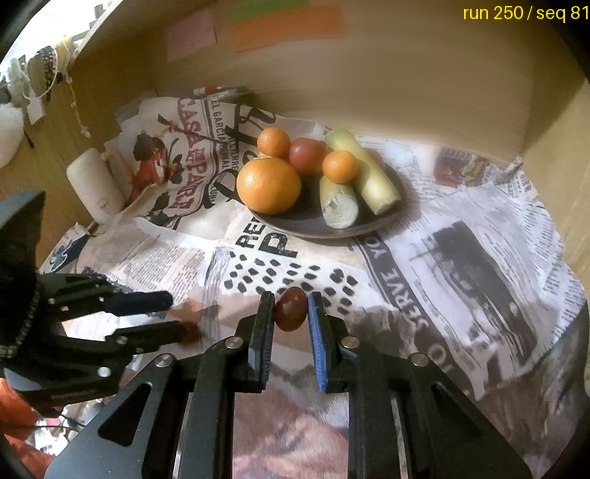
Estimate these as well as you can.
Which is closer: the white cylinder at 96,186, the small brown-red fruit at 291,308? The small brown-red fruit
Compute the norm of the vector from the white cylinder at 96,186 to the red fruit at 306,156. About 0.388 metres
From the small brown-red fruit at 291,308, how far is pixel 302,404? About 0.069 metres
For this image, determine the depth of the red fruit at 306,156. About 0.224 metres
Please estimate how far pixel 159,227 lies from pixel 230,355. About 0.270 metres
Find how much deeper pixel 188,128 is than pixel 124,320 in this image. About 0.141 metres
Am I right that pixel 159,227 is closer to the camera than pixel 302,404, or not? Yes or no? No
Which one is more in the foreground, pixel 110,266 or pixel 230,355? Pixel 230,355
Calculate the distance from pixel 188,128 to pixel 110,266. About 0.249 metres
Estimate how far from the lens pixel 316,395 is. About 0.122 metres
